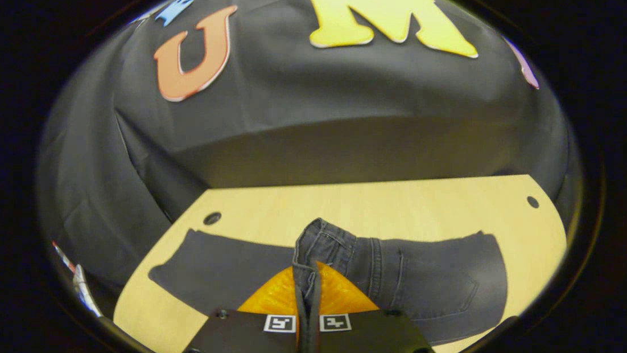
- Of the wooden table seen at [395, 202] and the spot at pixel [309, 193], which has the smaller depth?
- the wooden table seen at [395, 202]
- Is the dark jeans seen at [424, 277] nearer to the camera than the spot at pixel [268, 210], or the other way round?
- the dark jeans seen at [424, 277]
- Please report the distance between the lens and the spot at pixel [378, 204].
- roughly 35.6 centimetres
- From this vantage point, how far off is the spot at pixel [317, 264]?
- roughly 13.4 centimetres
